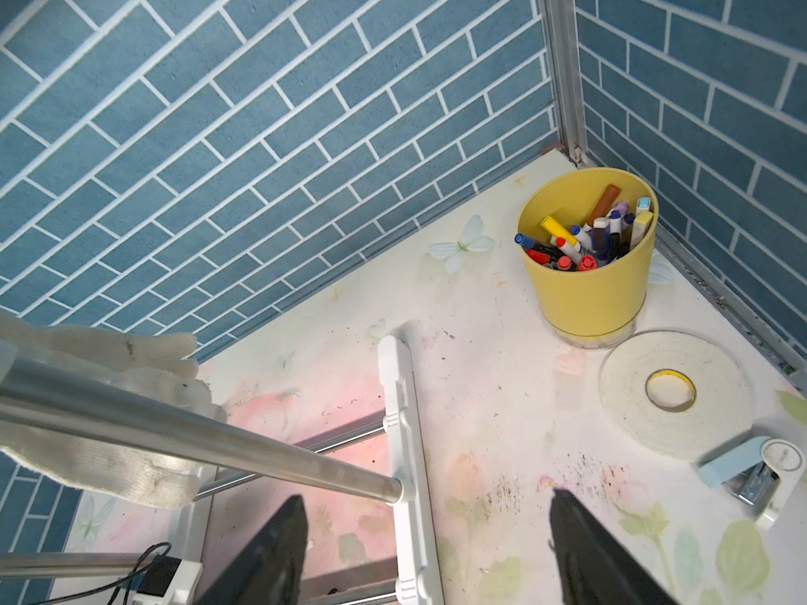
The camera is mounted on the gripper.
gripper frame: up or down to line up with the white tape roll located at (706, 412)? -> down
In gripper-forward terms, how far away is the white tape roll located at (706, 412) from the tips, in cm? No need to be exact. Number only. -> 19
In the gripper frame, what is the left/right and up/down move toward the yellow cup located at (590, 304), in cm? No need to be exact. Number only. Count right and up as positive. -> (16, -5)
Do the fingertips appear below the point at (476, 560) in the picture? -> no
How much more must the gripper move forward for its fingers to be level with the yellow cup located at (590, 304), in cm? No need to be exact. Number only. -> 23
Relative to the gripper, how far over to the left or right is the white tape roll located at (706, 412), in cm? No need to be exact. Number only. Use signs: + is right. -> 27
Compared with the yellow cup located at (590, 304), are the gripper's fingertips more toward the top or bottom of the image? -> bottom
